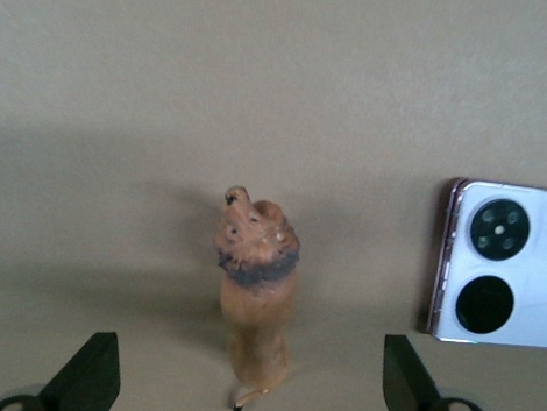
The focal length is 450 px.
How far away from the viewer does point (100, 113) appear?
21.5 centimetres

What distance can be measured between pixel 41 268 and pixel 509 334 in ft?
0.786

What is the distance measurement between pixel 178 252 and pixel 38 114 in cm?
9.3

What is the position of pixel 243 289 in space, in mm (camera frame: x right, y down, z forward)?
(-11, 31, 171)

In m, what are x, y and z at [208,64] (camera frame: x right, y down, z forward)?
(-0.031, -0.067, 0.214)

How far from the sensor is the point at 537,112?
22.7cm

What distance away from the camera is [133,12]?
0.684 ft

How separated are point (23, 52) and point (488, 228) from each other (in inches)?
9.35

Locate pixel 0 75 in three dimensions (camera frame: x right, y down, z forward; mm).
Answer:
(-128, -61, 210)

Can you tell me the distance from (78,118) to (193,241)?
81 millimetres

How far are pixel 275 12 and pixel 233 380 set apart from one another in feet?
0.617

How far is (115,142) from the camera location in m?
0.218

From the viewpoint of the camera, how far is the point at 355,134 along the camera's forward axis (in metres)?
0.224

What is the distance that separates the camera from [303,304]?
23.7 cm

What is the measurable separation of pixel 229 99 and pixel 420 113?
9.5 centimetres

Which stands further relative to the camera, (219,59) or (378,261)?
(378,261)

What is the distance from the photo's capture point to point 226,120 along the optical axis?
0.219 m

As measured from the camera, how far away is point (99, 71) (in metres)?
0.212

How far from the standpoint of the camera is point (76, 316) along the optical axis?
23.1 cm
